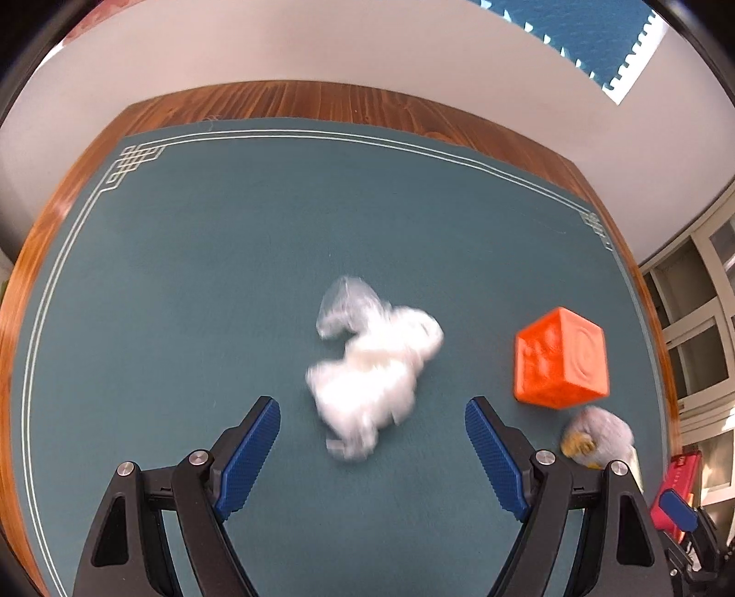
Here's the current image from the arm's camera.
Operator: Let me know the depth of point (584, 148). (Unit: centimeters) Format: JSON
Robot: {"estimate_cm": 44.3}
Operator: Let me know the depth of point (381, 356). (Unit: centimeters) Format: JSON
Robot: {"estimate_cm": 13.3}
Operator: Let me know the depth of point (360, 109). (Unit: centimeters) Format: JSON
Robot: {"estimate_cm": 30.4}
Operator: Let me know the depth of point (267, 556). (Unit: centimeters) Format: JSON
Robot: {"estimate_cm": 10.9}
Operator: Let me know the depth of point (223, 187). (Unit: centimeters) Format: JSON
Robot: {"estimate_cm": 19.8}
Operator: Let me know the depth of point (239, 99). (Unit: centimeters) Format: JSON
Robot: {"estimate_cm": 27.0}
